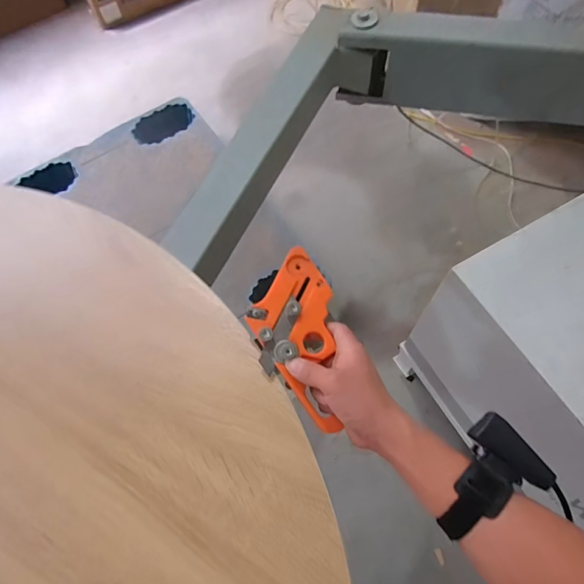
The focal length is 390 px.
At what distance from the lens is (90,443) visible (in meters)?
0.380

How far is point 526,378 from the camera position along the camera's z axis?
66.8cm

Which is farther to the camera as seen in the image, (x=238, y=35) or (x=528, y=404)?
(x=238, y=35)

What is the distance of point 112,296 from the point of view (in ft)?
1.478

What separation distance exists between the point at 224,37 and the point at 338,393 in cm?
187.0

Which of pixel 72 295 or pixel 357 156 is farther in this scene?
pixel 357 156

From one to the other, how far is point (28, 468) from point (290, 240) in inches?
36.58

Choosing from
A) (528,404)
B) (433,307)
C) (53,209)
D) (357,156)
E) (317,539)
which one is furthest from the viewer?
(357,156)

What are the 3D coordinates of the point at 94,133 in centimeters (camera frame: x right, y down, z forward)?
(-75.7, -58.3, 164.7)

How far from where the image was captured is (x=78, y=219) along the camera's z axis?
19.85 inches

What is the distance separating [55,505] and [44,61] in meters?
2.115

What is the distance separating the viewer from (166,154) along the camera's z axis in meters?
1.424

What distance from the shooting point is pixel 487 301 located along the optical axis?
70.0 cm

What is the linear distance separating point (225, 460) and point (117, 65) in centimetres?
189.6

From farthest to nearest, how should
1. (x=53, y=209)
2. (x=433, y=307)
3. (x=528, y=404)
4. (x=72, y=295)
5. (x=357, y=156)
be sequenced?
1. (x=357, y=156)
2. (x=433, y=307)
3. (x=528, y=404)
4. (x=53, y=209)
5. (x=72, y=295)

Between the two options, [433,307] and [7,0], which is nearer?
[433,307]

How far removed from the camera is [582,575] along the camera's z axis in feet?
0.768

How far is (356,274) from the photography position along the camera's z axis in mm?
1417

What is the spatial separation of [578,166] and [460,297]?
41.16 inches

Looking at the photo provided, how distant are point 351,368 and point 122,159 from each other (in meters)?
1.337

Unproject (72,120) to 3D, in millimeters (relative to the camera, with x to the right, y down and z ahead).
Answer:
(-865, -649, 1704)

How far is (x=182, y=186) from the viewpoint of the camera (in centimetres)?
134.2

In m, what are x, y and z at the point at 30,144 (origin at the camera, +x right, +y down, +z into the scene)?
(-1.022, -0.550, 1.670)
